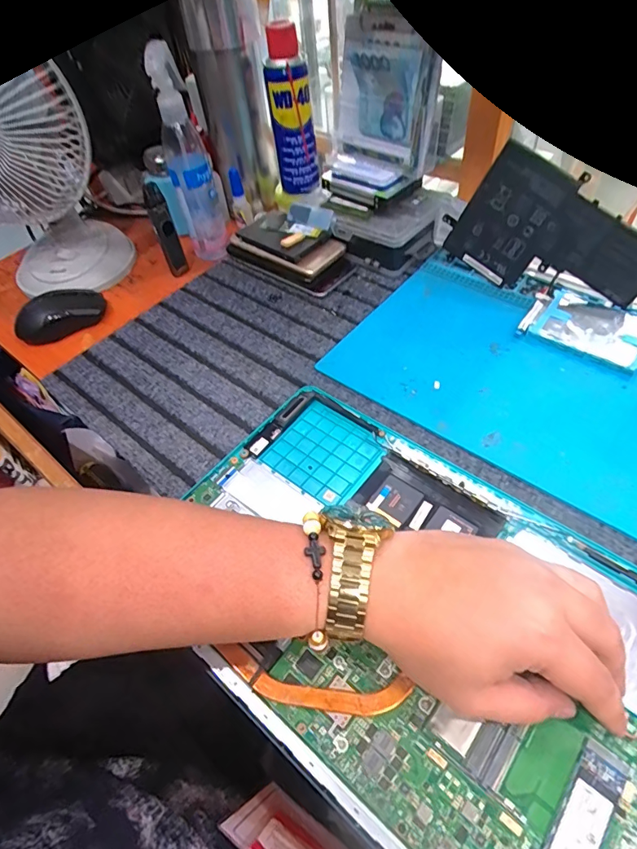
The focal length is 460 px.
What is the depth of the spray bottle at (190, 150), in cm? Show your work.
Edges: (147, 43), (221, 258)
Actual size ≈ 27.0 cm
Size in pixels = √((221 − 147)² + (258 − 43)²) = 227 px
Depth = focal length × actual size / size in pixels = 460 × 27.0 / 227 = 54.7 cm
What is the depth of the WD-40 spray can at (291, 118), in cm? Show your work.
Edges: (278, 20), (303, 195)
Actual size ≈ 21.1 cm
Size in pixels = √((303 − 278)² + (195 − 20)²) = 177 px
Depth = focal length × actual size / size in pixels = 460 × 21.1 / 177 = 54.8 cm
